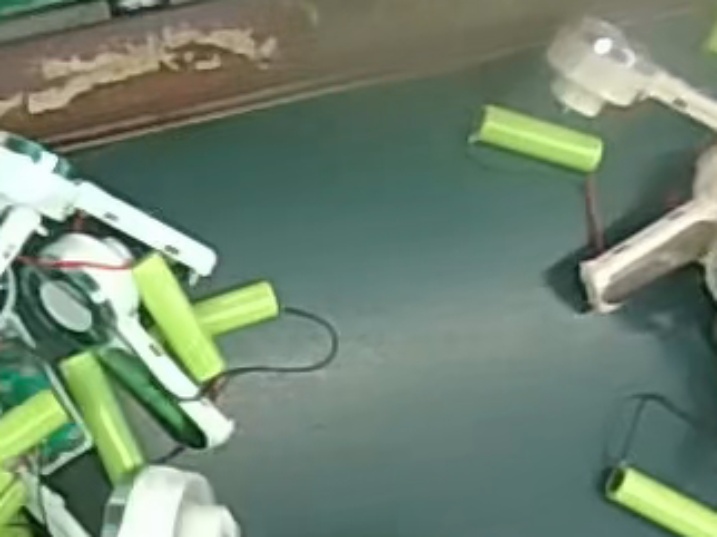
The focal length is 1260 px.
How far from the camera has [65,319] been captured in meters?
0.447

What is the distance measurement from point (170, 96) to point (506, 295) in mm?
156

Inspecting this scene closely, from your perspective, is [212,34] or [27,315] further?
[212,34]

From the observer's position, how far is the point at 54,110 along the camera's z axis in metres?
0.472

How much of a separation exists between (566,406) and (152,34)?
220 mm

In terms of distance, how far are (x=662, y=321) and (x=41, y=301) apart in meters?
0.251

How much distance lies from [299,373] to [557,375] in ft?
0.348

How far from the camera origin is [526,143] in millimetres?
503

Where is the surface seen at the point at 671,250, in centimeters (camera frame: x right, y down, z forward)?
(11.9, -0.6, 50.2)

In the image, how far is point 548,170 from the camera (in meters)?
0.518

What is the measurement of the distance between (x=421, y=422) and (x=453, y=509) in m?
0.038

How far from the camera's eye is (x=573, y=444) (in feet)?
1.695

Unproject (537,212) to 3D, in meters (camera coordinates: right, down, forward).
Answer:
(0.071, -0.022, 0.519)

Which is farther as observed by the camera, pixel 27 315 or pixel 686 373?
pixel 686 373

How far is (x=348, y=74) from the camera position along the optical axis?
51.1 centimetres

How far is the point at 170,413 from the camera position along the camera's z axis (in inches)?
17.82

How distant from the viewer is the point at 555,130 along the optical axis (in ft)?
1.651

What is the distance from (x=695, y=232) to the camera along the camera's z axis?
0.504 m

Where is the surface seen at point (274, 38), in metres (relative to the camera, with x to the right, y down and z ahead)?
(-0.033, -0.090, 0.499)

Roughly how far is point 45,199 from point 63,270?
0.027 meters

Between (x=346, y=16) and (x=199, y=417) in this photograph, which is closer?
(x=199, y=417)
